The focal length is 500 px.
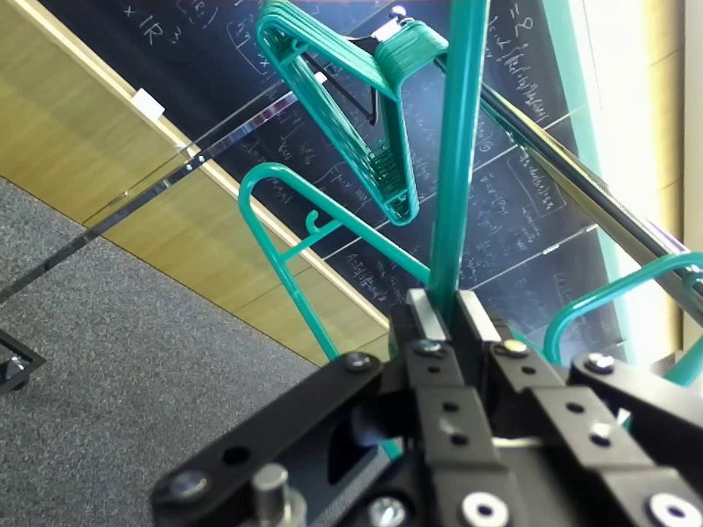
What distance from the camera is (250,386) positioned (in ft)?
9.525

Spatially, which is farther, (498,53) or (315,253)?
(315,253)

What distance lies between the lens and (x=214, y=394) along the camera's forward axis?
2.555m

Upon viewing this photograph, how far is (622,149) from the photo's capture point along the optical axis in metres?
2.832

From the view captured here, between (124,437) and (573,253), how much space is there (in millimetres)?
3068

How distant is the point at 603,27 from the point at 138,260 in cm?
246.6

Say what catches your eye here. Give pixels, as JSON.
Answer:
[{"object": "green hanger", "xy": [456, 182]}]

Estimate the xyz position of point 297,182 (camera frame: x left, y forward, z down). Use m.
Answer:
(0.037, 0.339, -0.055)

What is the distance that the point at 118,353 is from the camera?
2113mm

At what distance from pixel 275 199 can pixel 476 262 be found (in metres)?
1.511

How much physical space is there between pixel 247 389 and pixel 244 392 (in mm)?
37

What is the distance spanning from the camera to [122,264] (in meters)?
2.429

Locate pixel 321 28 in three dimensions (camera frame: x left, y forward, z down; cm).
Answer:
(5.1, 82.9, -39.0)

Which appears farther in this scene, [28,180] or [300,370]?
[300,370]

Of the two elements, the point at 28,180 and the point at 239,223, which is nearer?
the point at 28,180

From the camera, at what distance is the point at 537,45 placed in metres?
2.257

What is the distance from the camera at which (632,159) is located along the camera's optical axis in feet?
9.520

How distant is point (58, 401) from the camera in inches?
68.61
